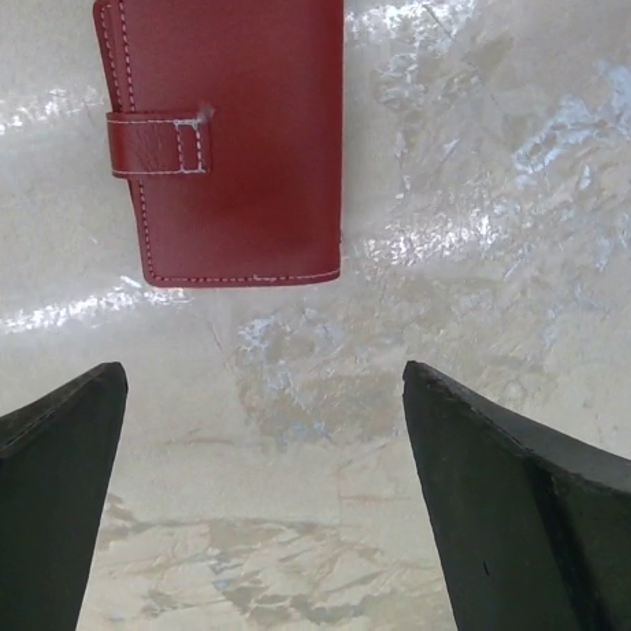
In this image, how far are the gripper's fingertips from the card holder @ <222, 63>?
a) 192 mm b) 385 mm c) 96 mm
c)
